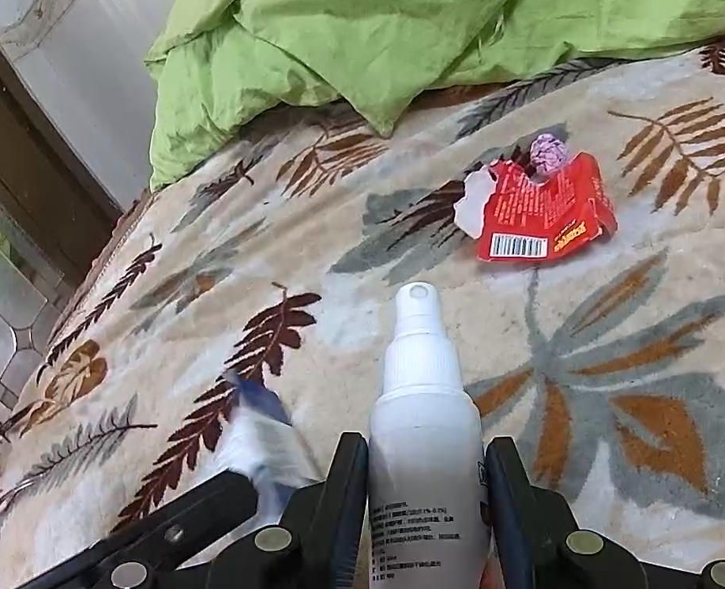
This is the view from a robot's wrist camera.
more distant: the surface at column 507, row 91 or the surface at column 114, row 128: The surface at column 114, row 128.
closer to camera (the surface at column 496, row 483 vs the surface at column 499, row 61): The surface at column 496, row 483.
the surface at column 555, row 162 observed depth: 281mm.
